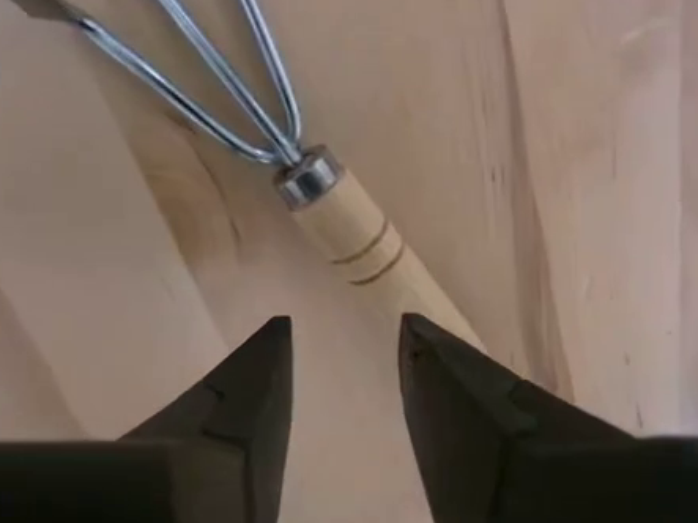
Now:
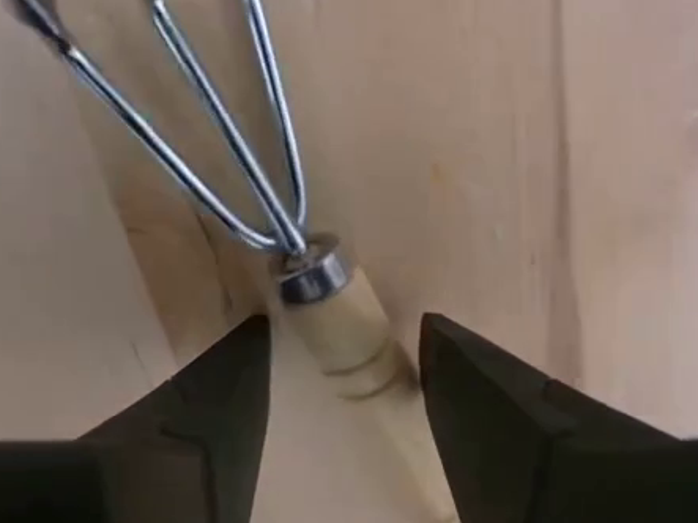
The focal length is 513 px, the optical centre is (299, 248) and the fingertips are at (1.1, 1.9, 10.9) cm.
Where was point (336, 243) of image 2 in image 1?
[324, 150]
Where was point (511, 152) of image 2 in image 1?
[465, 78]
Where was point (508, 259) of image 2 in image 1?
[471, 176]
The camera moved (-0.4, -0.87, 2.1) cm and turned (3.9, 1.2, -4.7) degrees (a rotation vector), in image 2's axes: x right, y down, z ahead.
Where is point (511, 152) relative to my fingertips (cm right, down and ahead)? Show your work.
Match in image 1: (465, 78)
Lens distortion: small
Without the rotation = (465, 78) rotated by (-3.9, -1.2, 4.7) degrees = (462, 130)
Shift in x = 462 − 511 = -49 px
Pixels from centre = 462 − 299 = 163 px
Depth = (focal length × move right − pixels from centre × move ahead) / shift = (513 × (-0.4) − 163 × 2.1) / (-49) = (-205.2 − 342.3) / (-49) = -547.5 / (-49) = 11.2 cm
Right of the camera = (x − centre x) × depth / focal length = (511 − 299) × 11.2 / 513 = 4.6 cm
Down from the camera = (y − centre y) × depth / focal length = (152 − 248) × 11.2 / 513 = -2.1 cm
Offset = (right, down, depth) − fingertips = (4.6, -2.1, 11.2) − (1.1, 1.9, 10.9) = (3.5, -4.0, 0.3) cm
Is that point where the fingertips would close? no
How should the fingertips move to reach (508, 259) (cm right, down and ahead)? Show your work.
Match in image 1: (471, 176)
Lens distortion: small
Without the rotation = (471, 176) rotated by (-3.9, -1.2, 4.7) degrees = (462, 225)
Shift in x = 462 − 508 = -46 px
Pixels from centre = 462 − 299 = 163 px
Depth = (focal length × move right − pixels from centre × move ahead) / shift = (513 × (-0.4) − 163 × 2.1) / (-46) = (-205.2 − 342.3) / (-46) = -547.5 / (-46) = 11.9 cm
Right of the camera = (x − centre x) × depth / focal length = (508 − 299) × 11.9 / 513 = 4.8 cm
Down from the camera = (y − centre y) × depth / focal length = (259 − 248) × 11.9 / 513 = 0.3 cm
Offset = (right, down, depth) − fingertips = (4.8, 0.3, 11.9) − (1.1, 1.9, 10.9) = (3.7, -1.6, 1.0) cm
Is that point where the fingertips would close? maybe
